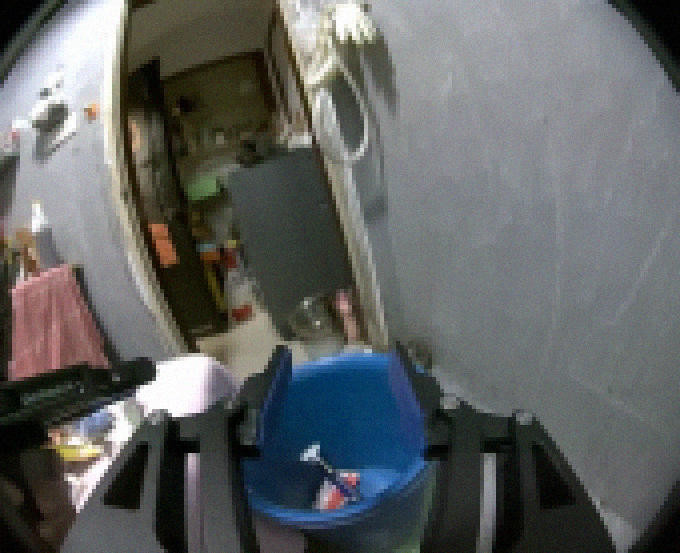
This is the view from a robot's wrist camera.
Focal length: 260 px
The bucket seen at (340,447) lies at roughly 41.2 centimetres from the camera.
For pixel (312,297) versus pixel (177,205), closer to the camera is pixel (312,297).
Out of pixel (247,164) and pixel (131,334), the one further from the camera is pixel (247,164).
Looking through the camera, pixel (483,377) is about 61.6 centimetres away.
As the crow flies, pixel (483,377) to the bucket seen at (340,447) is 45.5 centimetres.
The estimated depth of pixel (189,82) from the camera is 143.7 centimetres.
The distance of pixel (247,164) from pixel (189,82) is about 132.1 centimetres.
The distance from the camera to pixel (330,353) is 108.9 centimetres.
